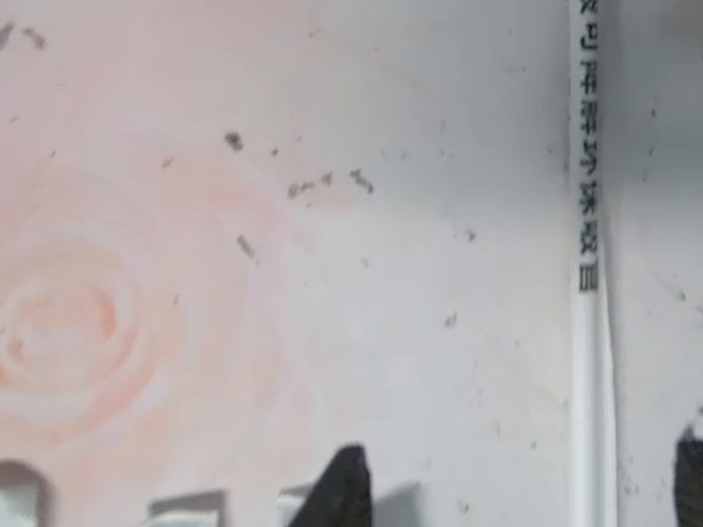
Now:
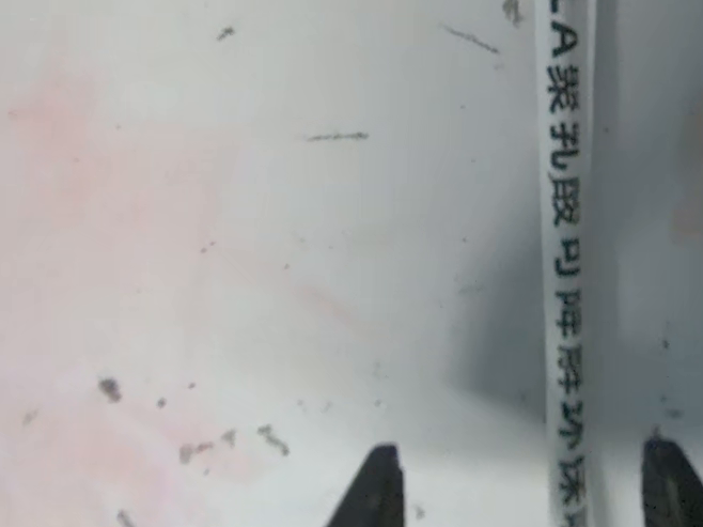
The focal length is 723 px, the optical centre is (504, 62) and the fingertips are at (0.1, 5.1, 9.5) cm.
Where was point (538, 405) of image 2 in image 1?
[562, 152]
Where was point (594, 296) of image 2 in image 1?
[607, 67]
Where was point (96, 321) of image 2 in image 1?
[223, 88]
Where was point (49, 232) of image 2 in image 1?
[187, 18]
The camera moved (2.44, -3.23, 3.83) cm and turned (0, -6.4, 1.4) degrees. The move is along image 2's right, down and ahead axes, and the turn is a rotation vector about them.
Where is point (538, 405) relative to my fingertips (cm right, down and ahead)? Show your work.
Match in image 1: (562, 152)
Lens distortion: small
Without the rotation = (562, 152) rotated by (0, 6.4, -1.4) degrees = (647, 151)
Shift in y = 151 - 405 = -254 px
Pixels from centre = 151 - 62 = 89 px
Depth = (focal length * move down - pixels from centre * move ahead) / shift = (723 * (-3.23) - 89 * 3.83) / (-254) = (-2335.29 - 340.87) / (-254) = -2676.16 / (-254) = 10.5 cm
Right of the camera ~ 0.5 cm
Down from the camera ~ 4.7 cm
Offset = (right, down, depth) - fingertips = (0.5, 4.7, 10.5) - (0.1, 5.1, 9.5) = (0.4, -0.4, 1.0) cm
Is that point where the fingertips would close? maybe
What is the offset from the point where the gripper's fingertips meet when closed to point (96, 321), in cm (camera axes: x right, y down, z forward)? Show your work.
Match in image 1: (223, 88)
Lens distortion: small
Without the rotation = (223, 88) rotated by (0, 6.4, -1.4) degrees = (313, 93)
Shift in y = 93 - 321 = -228 px
Pixels from centre = 93 - 62 = 31 px
Depth = (focal length * move down - pixels from centre * move ahead) / shift = (723 * (-3.23) - 31 * 3.83) / (-228) = (-2335.29 - 118.73) / (-228) = -2454.02 / (-228) = 10.8 cm
Right of the camera ~ -6.1 cm
Down from the camera ~ 3.6 cm
Offset = (right, down, depth) - fingertips = (-6.1, 3.6, 10.8) - (0.1, 5.1, 9.5) = (-6.2, -1.5, 1.3) cm
Is that point where the fingertips would close? no
